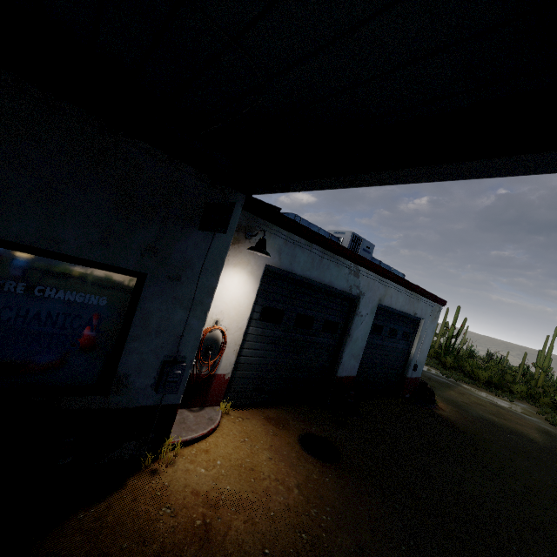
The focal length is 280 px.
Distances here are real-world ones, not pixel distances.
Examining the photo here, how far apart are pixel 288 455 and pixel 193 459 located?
1.78m

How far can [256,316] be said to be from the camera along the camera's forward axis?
603 cm

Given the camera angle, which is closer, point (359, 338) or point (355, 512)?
point (355, 512)

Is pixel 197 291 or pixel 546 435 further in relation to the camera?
pixel 546 435

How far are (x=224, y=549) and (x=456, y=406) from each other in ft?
48.0

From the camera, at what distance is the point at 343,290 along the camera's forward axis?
745cm

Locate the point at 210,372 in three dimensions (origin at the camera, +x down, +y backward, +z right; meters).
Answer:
(1.74, -5.13, -1.26)

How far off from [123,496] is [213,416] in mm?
2031

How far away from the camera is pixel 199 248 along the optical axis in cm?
385

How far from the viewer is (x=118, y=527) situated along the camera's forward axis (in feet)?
9.62

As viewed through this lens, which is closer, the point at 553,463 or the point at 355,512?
the point at 355,512

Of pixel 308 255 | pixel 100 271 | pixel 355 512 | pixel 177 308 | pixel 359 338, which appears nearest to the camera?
pixel 100 271

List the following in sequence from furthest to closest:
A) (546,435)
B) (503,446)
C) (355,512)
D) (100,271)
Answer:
(546,435) > (503,446) > (355,512) > (100,271)

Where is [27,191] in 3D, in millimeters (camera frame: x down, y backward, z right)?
(-833, -2680, -2416)

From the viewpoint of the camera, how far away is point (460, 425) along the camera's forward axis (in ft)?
34.2

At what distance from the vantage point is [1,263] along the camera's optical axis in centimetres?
270

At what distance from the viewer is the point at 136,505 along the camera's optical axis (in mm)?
3227

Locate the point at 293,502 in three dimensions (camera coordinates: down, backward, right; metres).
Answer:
(3.19, -3.97, 0.22)

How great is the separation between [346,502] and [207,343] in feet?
11.3

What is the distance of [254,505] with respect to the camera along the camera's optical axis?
3.73m

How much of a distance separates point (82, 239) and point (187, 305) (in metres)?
1.46

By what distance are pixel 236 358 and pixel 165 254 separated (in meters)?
2.93

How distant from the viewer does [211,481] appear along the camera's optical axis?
153 inches
